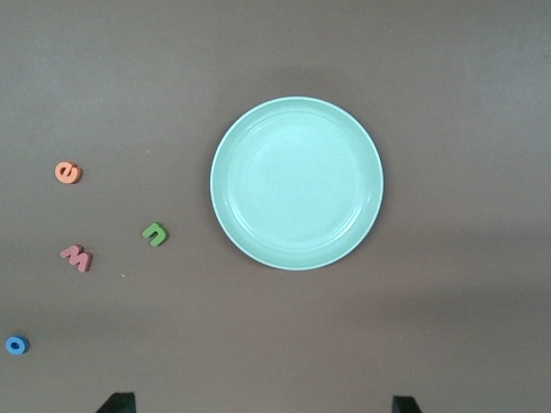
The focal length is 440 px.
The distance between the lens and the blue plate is 517mm.
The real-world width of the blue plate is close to 198mm.
